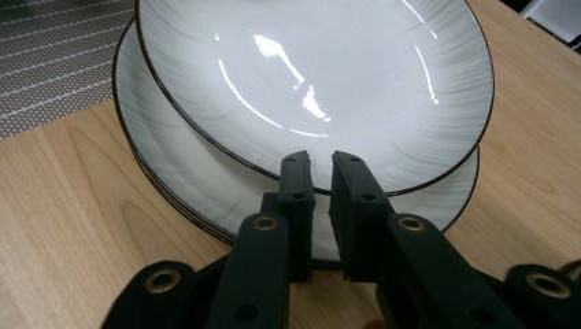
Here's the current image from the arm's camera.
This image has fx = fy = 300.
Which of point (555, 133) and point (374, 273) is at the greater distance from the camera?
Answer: point (555, 133)
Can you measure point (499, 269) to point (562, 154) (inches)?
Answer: 5.5 inches
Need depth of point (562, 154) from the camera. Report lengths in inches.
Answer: 9.3 inches
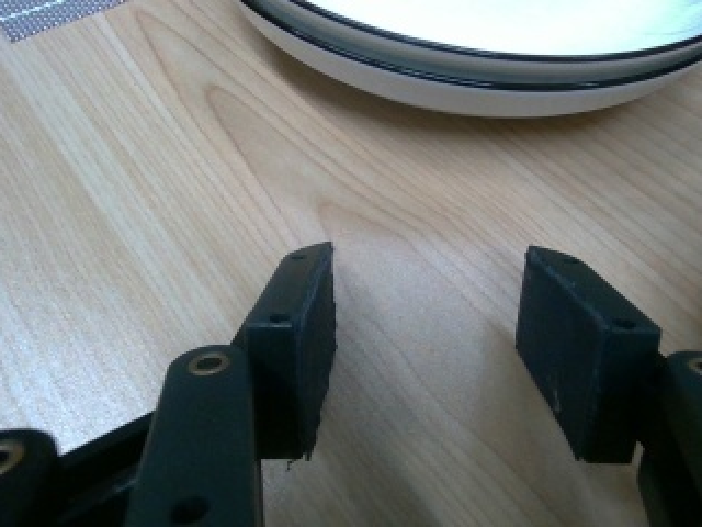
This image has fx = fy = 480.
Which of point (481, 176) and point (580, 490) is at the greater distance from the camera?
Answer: point (481, 176)
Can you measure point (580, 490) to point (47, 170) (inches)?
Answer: 6.0 inches
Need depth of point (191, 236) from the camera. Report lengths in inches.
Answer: 4.9 inches
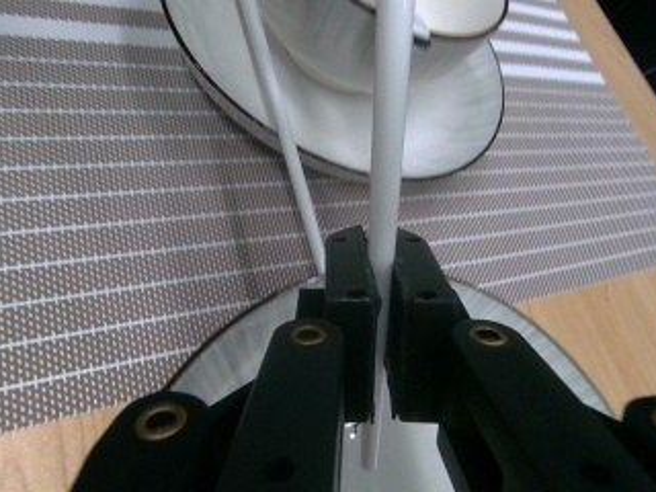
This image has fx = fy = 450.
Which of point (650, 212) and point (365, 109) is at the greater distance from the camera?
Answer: point (650, 212)
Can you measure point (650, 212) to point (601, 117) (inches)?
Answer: 3.2 inches
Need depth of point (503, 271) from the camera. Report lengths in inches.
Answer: 9.0 inches
